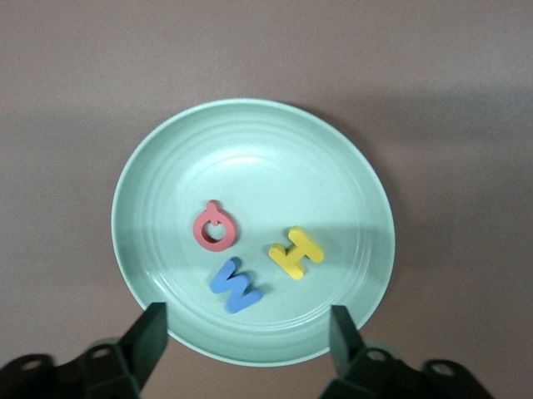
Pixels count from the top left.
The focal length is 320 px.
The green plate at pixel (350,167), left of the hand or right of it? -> Right.
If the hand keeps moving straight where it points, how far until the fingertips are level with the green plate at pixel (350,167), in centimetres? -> 5.2 centimetres.
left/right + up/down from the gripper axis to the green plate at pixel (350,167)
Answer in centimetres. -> Right 6.3 centimetres / up 8.1 centimetres.
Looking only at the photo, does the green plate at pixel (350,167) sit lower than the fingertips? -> No.
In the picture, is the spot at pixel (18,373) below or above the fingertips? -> Below.
